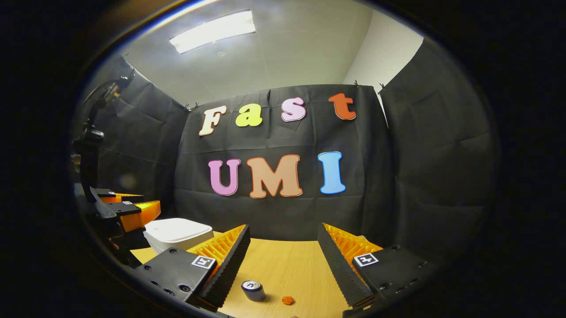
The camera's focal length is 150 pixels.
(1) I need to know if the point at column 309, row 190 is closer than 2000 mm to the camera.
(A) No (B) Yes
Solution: (B)
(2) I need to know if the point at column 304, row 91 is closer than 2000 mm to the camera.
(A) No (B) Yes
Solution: (B)
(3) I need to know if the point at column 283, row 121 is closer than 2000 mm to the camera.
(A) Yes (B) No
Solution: (A)
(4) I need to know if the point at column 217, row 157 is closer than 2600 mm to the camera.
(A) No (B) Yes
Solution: (B)
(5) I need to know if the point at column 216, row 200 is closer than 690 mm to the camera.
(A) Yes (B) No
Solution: (B)
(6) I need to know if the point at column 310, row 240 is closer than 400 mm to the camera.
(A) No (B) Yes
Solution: (A)
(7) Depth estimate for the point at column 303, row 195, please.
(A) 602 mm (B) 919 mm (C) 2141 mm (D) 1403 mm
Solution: (B)
